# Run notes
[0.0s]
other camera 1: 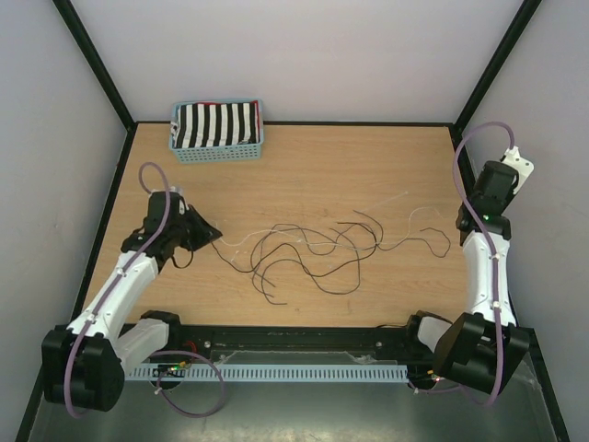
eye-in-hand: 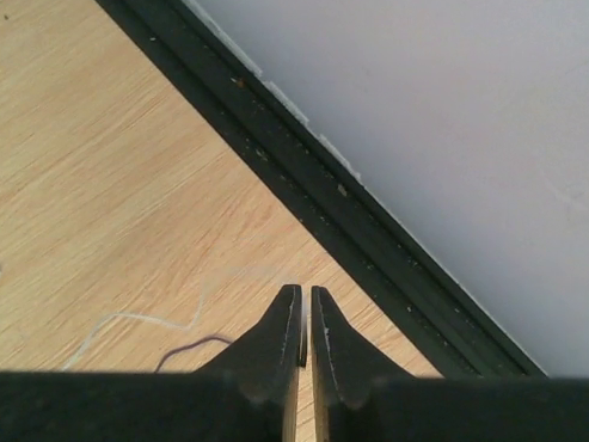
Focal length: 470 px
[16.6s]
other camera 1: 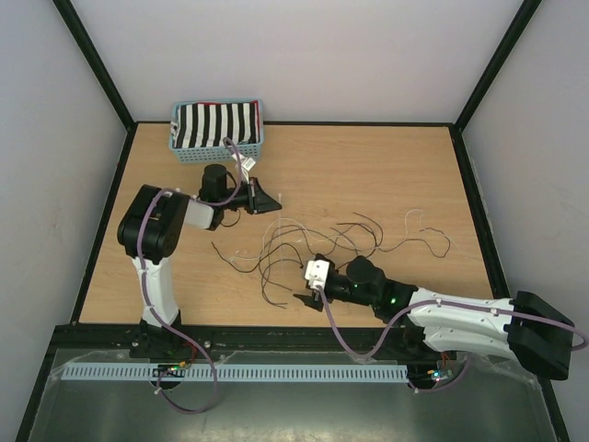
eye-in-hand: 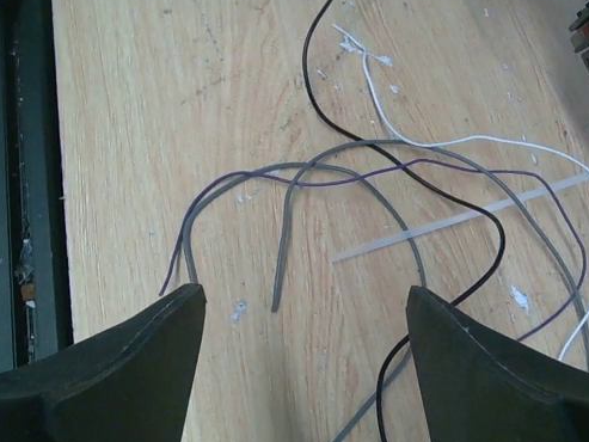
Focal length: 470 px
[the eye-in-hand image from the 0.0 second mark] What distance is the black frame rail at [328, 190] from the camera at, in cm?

About 39.9 cm.

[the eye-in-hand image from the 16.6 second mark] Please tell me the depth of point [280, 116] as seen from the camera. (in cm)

About 29.3 cm.

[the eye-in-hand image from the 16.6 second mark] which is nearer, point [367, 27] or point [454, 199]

Point [454, 199].

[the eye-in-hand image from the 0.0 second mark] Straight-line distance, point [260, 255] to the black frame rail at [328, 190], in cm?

About 8.9 cm.

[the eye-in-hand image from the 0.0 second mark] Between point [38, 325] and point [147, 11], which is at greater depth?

Point [147, 11].

